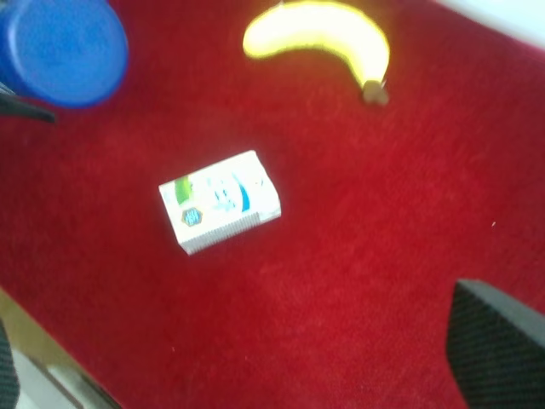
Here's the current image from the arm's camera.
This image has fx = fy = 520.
the point at (323,75) depth from viewpoint (cm): 62.7
depth of the point at (266,252) (cm): 54.4
the point at (319,292) vs the point at (462,83) nearer: point at (319,292)
the point at (190,126) depth from viewpoint (cm): 61.1
depth reading for the point at (282,180) (cm): 57.6
